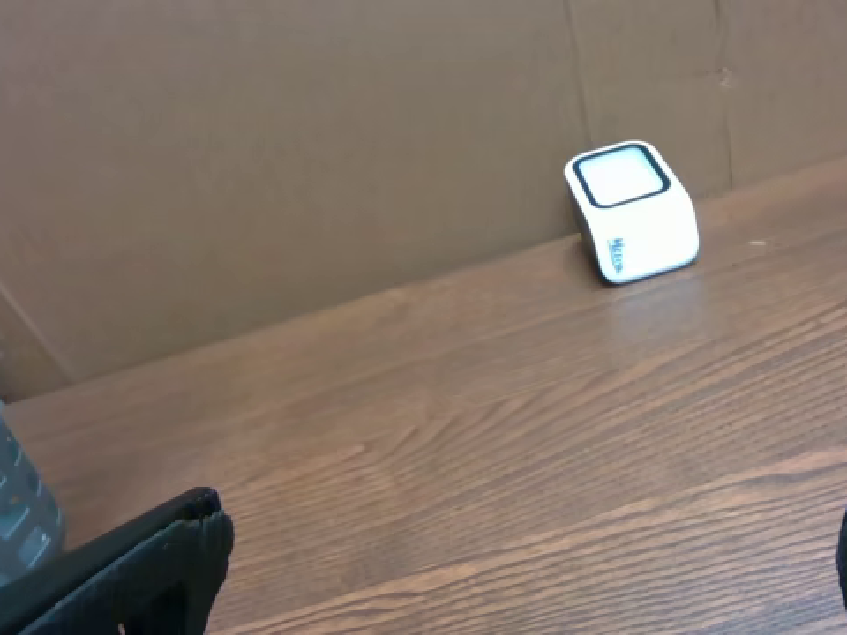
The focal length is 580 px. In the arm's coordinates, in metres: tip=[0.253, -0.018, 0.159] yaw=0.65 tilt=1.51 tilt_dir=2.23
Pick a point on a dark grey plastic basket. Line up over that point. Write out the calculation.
Dark grey plastic basket: at (2, 519)
Going straight down, the gripper lands: below the image
Gap right in the image ~ -0.298 m
Gap up in the image ~ 0.143 m
Image right, in the arm's axes = (cos(yaw), sin(yaw)) = (cos(0.65), sin(0.65)) = (0.796, 0.605)
Image up, in the arm's axes = (-sin(yaw), cos(yaw)) = (-0.605, 0.796)
Move = gap right * image right + gap up * image up = -0.298 * (0.796, 0.605) + 0.143 * (-0.605, 0.796) = (-0.324, -0.066) m
New position = tip + move = (0.253, -0.018) + (-0.324, -0.066) = (-0.071, -0.084) m
Length of the move = sqrt((-0.324)**2 + (-0.066)**2) = 0.331 m
Lined up already (within 0.02 m)? 0.331 >= 0.02, so no
